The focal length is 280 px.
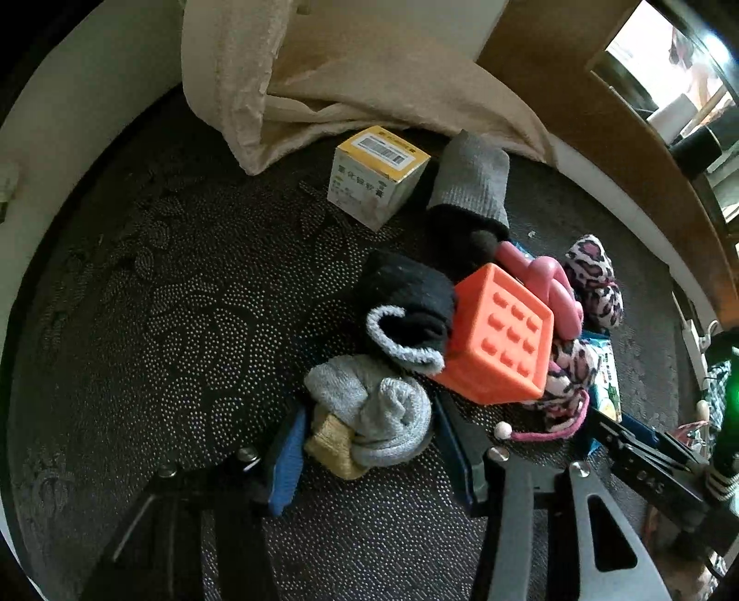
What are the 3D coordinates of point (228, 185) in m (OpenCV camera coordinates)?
(-0.109, -0.103, 0.178)

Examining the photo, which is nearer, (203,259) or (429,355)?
(429,355)

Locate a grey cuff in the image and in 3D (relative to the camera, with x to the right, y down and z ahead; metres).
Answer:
[376,324], at (0.001, 0.001, 0.109)

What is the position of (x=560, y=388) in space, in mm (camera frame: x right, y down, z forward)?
(113, 40, 143)

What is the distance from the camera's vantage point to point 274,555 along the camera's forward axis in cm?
11.2

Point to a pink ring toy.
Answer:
(550, 287)

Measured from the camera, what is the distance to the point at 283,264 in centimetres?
16.8

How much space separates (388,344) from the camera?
10.4cm

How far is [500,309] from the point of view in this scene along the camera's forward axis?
0.423 feet

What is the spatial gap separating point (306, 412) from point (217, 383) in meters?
0.065

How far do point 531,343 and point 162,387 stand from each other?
0.664 feet

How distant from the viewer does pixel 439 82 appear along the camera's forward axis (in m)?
0.193

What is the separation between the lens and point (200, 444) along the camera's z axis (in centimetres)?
12.5

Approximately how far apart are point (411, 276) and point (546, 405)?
0.124 meters

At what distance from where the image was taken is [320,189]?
192 millimetres

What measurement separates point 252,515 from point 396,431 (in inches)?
2.44

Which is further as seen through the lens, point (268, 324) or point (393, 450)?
point (268, 324)

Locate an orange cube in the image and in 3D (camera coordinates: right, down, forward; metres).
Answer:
[499,333], at (0.059, 0.006, 0.125)

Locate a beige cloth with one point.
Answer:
[351,79]

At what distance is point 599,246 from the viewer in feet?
0.619

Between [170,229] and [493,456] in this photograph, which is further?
[170,229]
